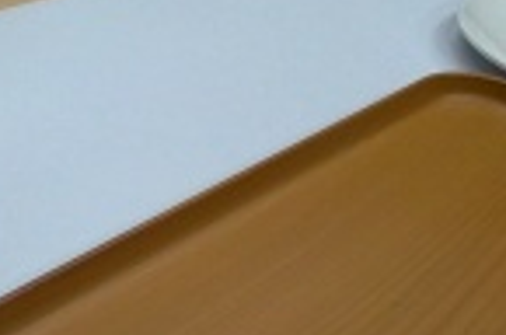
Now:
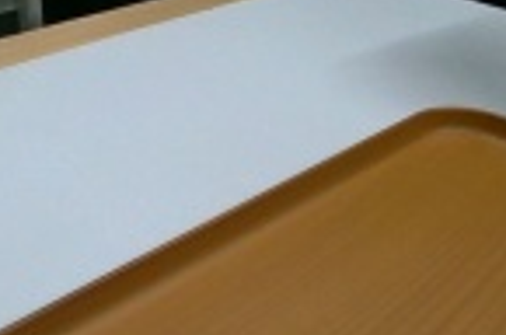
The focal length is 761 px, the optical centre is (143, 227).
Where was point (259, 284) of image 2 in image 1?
[256, 263]
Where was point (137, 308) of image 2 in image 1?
[124, 288]
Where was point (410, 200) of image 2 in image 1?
[415, 173]
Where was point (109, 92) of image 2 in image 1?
[96, 45]
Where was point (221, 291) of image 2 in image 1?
[215, 270]
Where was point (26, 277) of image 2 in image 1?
[3, 249]
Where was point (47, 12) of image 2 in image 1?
out of view
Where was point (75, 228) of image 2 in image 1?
[57, 196]
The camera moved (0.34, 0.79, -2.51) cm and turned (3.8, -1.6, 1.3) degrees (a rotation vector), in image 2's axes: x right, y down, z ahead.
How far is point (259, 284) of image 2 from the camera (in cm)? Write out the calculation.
Match in image 1: (256, 263)
Lens distortion: small
With the camera's turn undone = (256, 263) rotated by (-3.8, 1.6, -1.3) degrees = (280, 311)
Shift in y = 311 - 284 = 27 px
Pixels from centre = 311 - 227 = 84 px
Depth = (focal length * move down - pixels from centre * move ahead) / shift = (761 * 0.79 - 84 * (-2.51)) / 27 = (601.19 - (-210.84)) / 27 = 812.03 / 27 = 30.1 cm
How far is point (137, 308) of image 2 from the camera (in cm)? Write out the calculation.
Match in image 1: (124, 288)
Lens distortion: small
With the camera's turn undone = (124, 288) rotated by (-3.8, 1.6, -1.3) degrees = (147, 339)
Shift in y = 339 - 308 = 31 px
Pixels from centre = 339 - 227 = 112 px
Depth = (focal length * move down - pixels from centre * move ahead) / shift = (761 * 0.79 - 112 * (-2.51)) / 31 = (601.19 - (-281.12)) / 31 = 882.31 / 31 = 28.5 cm
